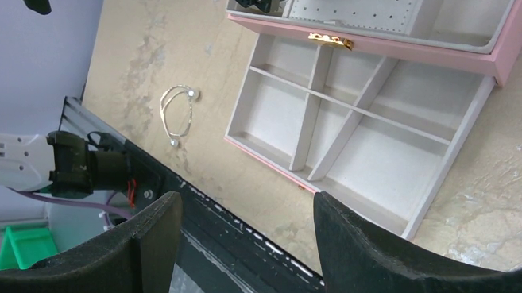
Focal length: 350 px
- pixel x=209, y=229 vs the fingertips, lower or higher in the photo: lower
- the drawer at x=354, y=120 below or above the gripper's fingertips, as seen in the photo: above
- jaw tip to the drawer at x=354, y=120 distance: 19.2cm
